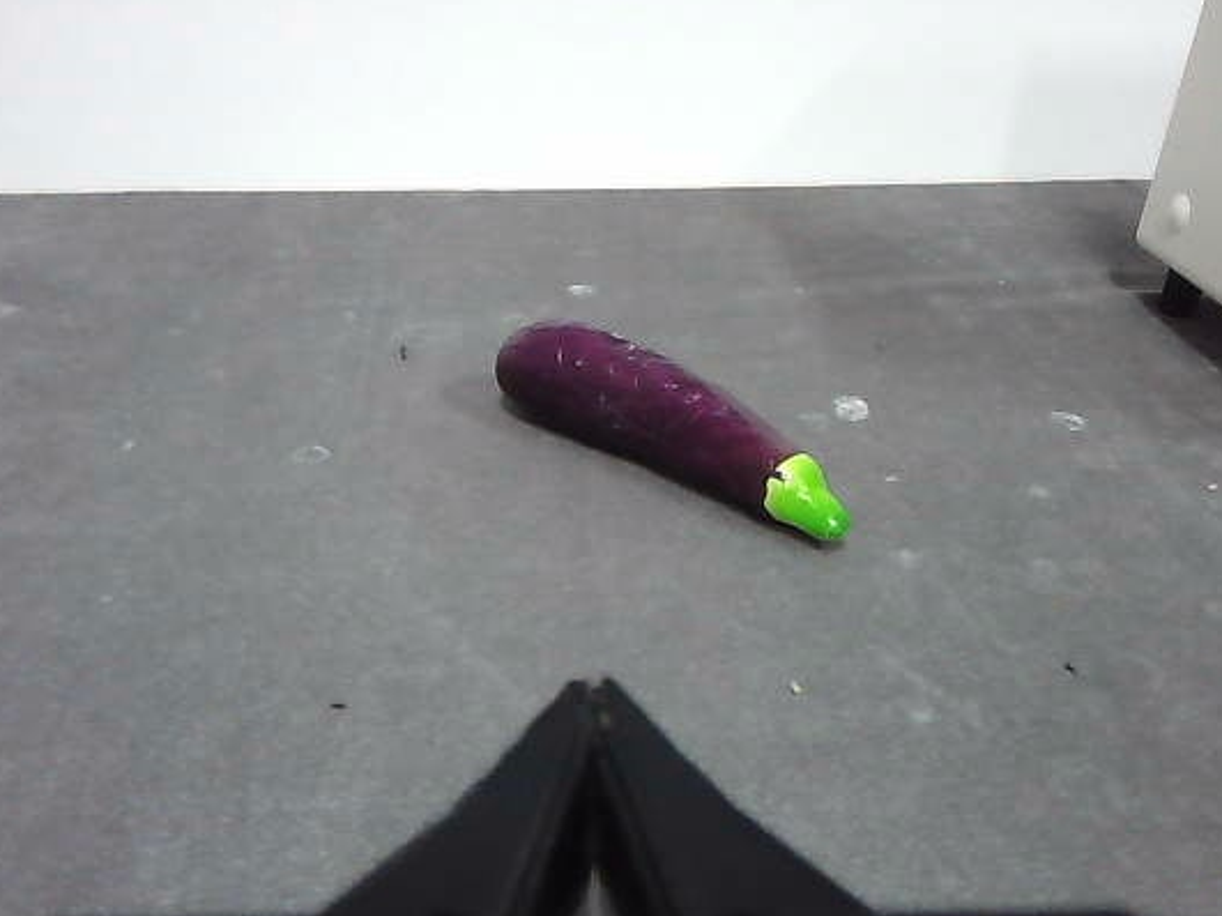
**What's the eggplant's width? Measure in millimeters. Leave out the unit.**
40

